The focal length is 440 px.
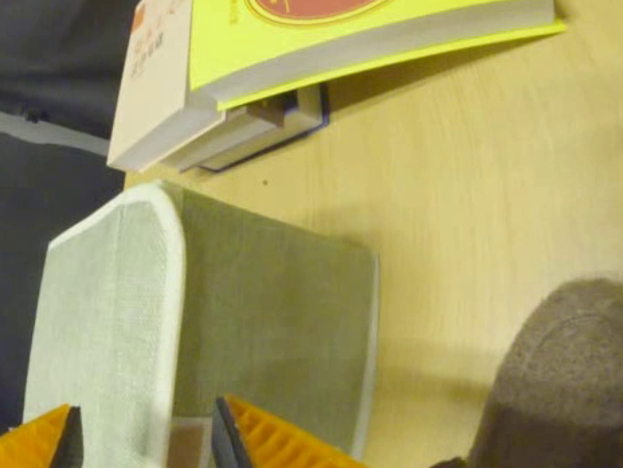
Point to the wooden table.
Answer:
(541, 152)

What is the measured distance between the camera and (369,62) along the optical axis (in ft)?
0.89

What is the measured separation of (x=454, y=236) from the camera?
274mm

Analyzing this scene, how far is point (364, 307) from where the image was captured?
0.929ft

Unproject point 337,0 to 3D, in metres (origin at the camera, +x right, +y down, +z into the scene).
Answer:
(0.033, -0.174, 0.259)

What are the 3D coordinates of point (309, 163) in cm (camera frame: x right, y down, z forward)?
(0.0, -7.0, 38.6)

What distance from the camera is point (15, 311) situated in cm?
83.5

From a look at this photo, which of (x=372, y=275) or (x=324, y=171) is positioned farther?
(x=324, y=171)

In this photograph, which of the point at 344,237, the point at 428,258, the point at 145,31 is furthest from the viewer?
the point at 145,31

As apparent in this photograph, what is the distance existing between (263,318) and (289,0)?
0.24 metres

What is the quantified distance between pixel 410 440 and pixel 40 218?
0.92 m

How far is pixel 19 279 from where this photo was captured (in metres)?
0.83

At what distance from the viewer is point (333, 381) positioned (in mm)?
250

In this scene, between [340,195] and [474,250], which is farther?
[340,195]

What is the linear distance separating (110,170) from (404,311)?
0.86m

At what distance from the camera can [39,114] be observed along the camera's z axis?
82.0 centimetres

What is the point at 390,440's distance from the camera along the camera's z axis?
26.1cm

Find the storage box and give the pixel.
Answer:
(279,307)

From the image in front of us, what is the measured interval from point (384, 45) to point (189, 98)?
0.511 feet
